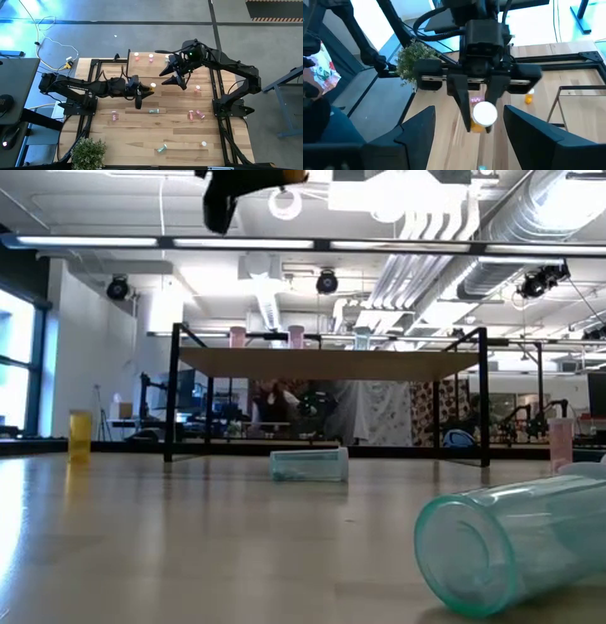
Measured along the approach axis, the fingertips are short of the held bottle located at [483, 117] by 4 cm.
Pointing the fingers straight at the held bottle located at [483, 117] calls for a shift of 2 cm right and 3 cm down.
